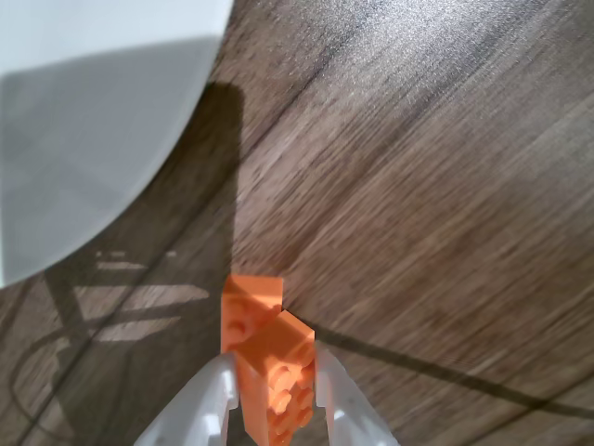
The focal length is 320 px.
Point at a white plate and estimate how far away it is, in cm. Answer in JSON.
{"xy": [104, 78], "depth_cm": 7.0}
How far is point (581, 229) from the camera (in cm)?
9.5
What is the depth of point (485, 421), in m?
0.126
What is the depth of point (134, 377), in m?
0.127
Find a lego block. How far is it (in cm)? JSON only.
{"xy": [252, 297], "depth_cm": 9.8}
